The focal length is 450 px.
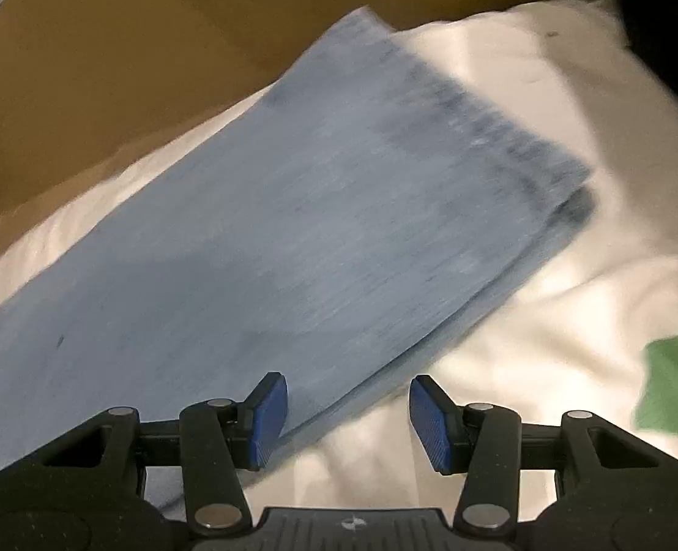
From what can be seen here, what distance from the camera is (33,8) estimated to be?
0.293m

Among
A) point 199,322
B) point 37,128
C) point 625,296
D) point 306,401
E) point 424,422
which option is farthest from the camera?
point 37,128

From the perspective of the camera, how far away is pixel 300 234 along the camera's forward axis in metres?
0.237

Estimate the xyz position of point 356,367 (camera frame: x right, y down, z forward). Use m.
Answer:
(0.007, 0.038, 0.186)

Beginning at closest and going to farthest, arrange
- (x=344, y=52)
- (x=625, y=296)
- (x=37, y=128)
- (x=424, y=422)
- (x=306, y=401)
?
1. (x=424, y=422)
2. (x=625, y=296)
3. (x=306, y=401)
4. (x=344, y=52)
5. (x=37, y=128)

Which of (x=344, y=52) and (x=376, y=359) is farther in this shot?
(x=344, y=52)

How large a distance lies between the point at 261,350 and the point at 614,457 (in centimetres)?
16.3

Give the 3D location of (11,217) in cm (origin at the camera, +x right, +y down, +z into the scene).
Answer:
(-46.9, -8.4, 53.2)

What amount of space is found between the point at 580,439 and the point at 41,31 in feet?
1.569

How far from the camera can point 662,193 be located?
0.166m

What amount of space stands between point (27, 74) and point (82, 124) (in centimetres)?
8.8

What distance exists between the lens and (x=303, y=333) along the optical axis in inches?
8.07

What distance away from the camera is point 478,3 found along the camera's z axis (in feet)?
0.933

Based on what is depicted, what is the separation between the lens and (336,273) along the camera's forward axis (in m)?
0.214

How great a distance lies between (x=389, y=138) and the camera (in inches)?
9.54

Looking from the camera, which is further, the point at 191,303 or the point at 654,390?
the point at 191,303

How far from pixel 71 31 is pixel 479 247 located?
38.6 centimetres

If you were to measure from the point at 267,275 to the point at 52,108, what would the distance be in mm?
365

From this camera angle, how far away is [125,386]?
0.216 m

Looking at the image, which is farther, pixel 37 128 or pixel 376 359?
pixel 37 128

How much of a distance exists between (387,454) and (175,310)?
5.67 inches

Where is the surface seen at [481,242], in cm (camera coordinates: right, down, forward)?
(6.1, -1.4, 18.9)

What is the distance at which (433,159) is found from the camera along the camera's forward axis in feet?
0.726
